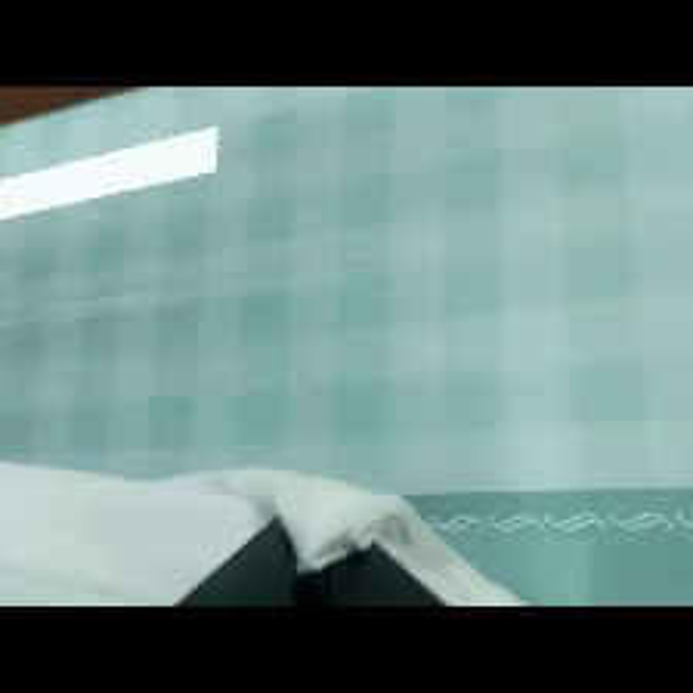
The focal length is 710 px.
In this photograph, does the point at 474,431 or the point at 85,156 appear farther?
the point at 85,156

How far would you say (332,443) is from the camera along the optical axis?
507mm

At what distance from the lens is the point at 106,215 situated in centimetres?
63.9

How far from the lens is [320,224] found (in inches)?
21.74

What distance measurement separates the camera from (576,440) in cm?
44.3

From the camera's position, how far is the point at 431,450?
47.8 cm

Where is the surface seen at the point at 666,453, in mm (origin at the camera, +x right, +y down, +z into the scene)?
(217, 40, 421)

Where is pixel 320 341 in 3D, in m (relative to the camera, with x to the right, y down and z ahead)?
(0.014, -0.032, 0.529)

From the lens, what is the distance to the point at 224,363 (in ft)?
1.830

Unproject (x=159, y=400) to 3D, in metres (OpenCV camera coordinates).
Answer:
(-0.115, 0.013, 0.574)

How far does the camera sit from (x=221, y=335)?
0.564m

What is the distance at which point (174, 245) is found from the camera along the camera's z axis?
0.602 meters

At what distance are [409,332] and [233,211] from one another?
0.189m

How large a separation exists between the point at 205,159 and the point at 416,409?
0.291m

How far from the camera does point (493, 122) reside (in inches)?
20.37

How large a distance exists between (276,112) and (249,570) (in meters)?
0.519

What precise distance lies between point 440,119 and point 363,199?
3.25 inches

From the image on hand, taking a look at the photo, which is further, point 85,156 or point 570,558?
point 85,156

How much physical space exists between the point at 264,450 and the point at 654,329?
10.78 inches

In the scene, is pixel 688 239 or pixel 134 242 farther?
pixel 134 242

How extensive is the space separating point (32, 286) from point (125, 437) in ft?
0.613
